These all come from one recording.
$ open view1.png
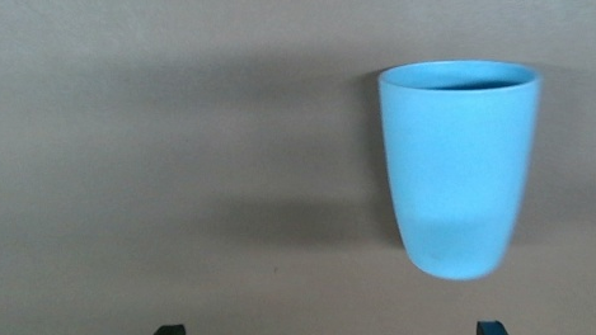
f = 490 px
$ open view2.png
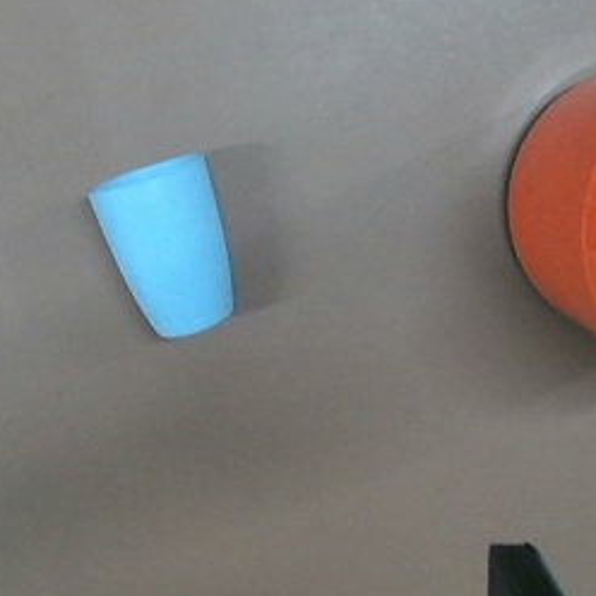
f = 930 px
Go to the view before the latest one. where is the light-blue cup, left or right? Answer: Right.
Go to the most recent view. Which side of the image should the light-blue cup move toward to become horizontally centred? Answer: Right.
